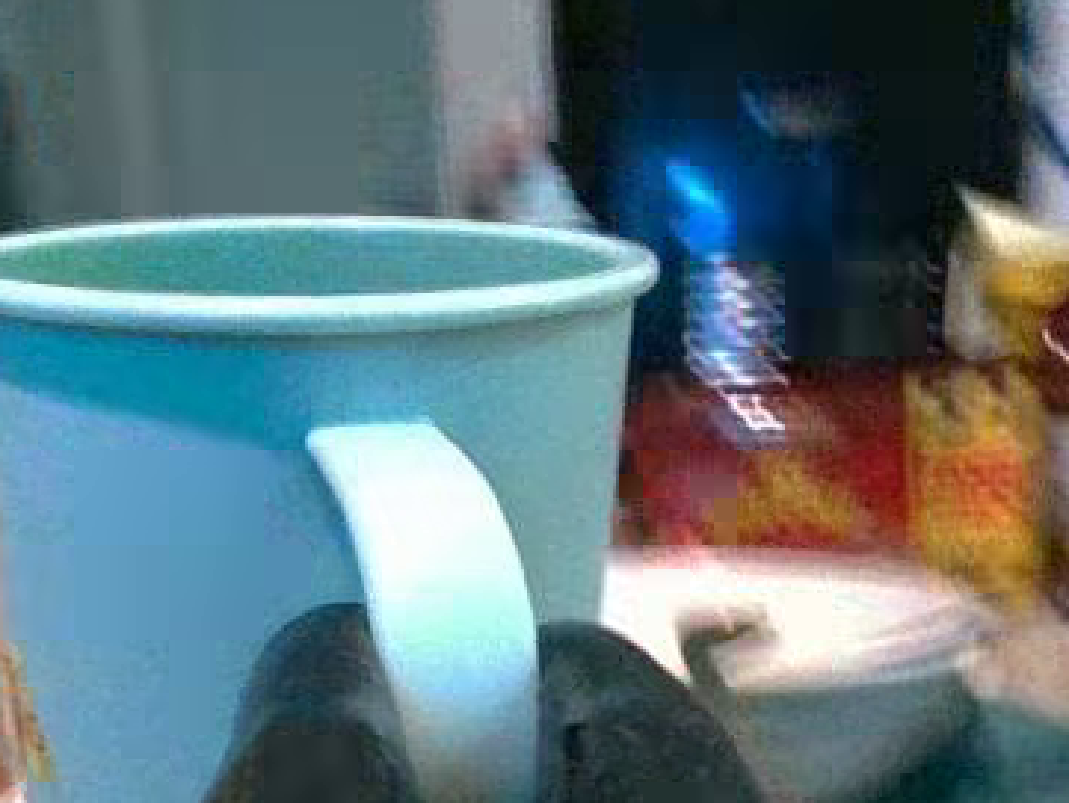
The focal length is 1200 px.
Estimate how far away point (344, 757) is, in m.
0.071
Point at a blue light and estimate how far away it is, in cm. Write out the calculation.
Pixel: (703, 220)
Edge pixels: (696, 167), (705, 253)
Size in pixels = sqrt((705 - 696)^2 + (253 - 167)^2) = 86 px
True size ≈ 5.7 cm
Depth = focal length * true size / size in pixels = 1200 * 5.7 / 86 = 79.5 cm
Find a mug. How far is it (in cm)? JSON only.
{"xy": [256, 422], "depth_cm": 10.7}
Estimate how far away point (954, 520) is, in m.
0.549
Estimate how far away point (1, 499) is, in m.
0.132
